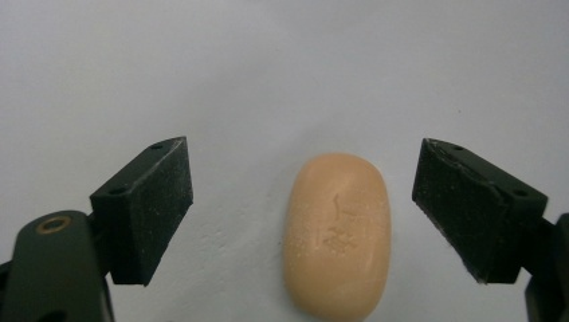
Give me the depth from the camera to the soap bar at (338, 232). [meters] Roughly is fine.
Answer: 0.15 metres
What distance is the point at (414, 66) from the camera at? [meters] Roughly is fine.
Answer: 0.23 metres
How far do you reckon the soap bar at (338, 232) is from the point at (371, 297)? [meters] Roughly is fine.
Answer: 0.03 metres
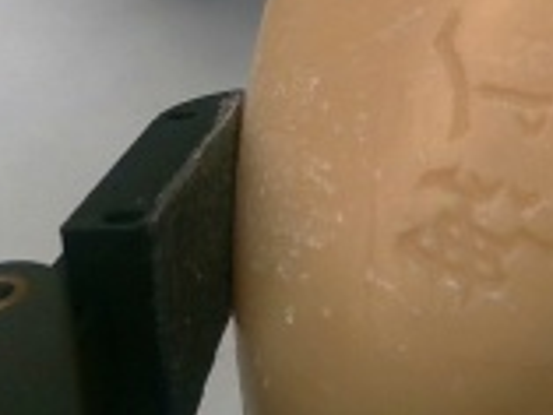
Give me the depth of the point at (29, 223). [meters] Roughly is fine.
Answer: 0.22 metres
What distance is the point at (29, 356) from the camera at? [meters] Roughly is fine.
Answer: 0.07 metres
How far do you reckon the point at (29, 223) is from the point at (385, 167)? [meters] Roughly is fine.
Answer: 0.16 metres
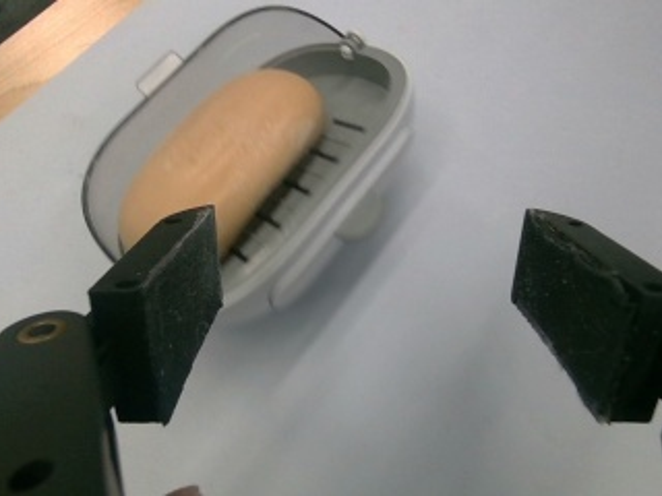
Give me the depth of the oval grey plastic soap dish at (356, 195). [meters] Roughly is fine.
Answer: 0.17 metres
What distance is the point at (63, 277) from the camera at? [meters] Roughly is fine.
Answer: 0.20 metres
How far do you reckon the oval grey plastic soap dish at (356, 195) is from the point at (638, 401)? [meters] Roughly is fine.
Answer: 0.12 metres
